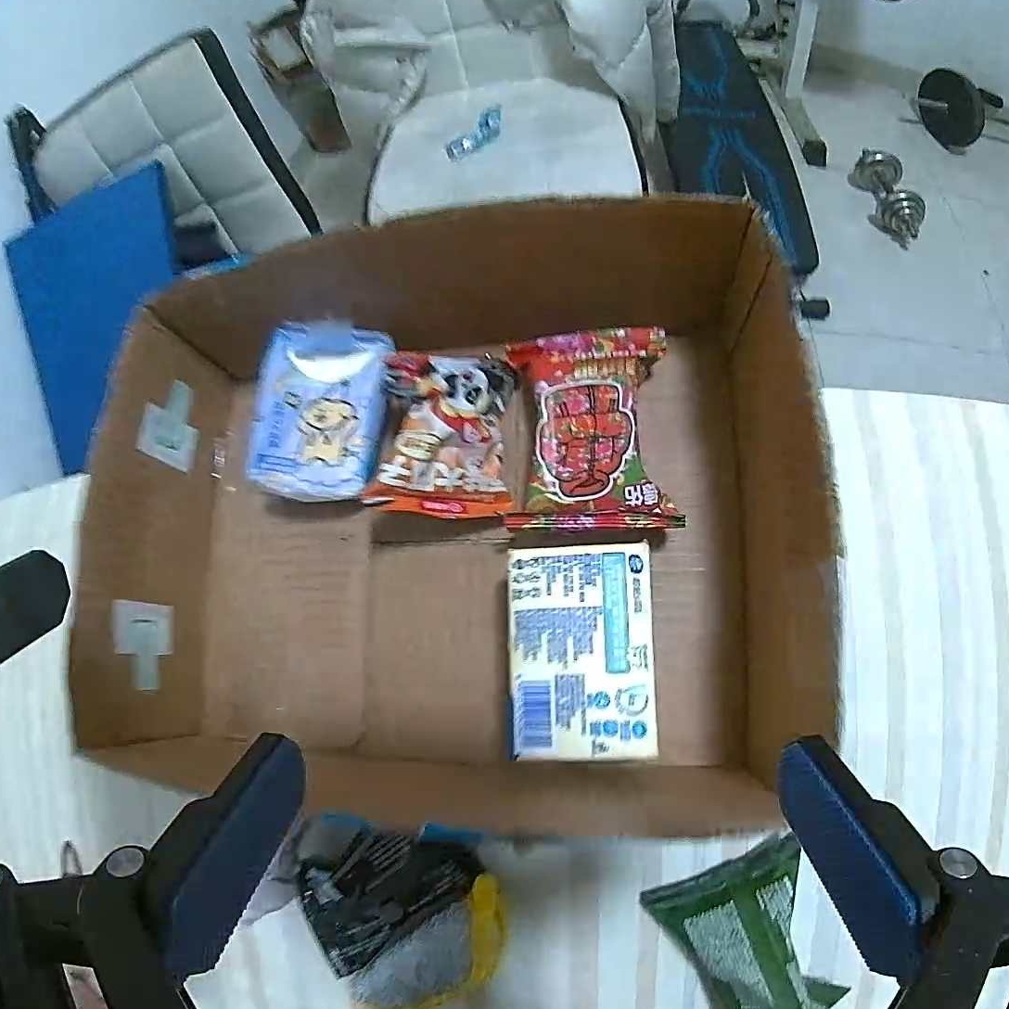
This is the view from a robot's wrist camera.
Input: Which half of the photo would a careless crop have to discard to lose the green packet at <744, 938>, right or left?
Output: right
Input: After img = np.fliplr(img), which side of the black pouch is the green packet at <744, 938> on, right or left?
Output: left
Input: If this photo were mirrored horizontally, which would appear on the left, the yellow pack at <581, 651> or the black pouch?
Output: the yellow pack
